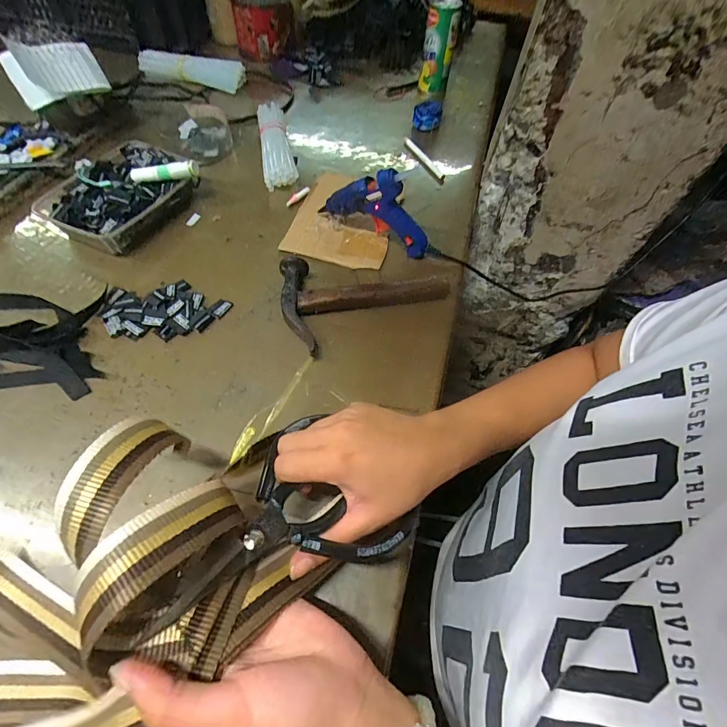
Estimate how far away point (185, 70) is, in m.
0.66
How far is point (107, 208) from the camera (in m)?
0.47
